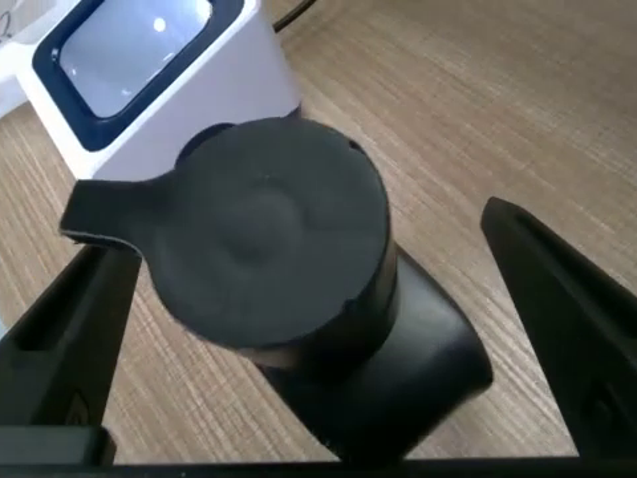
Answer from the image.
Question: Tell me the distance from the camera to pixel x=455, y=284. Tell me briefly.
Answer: Pixel x=455, y=284 has a depth from the camera of 18.0 centimetres.

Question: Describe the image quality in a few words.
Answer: Slightly soft and grainy

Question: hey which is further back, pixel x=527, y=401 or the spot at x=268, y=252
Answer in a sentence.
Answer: From the camera's viewpoint, the farther of pixel x=527, y=401 and the spot at x=268, y=252 is pixel x=527, y=401.

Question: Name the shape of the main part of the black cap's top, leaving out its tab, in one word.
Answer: Round

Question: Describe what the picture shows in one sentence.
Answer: A black object with a tabbed cap sits between two dark gripper fingers above a wood-grain surface, with a white device with a dark blue frame behind it.

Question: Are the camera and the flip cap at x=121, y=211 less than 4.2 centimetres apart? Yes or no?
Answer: No.

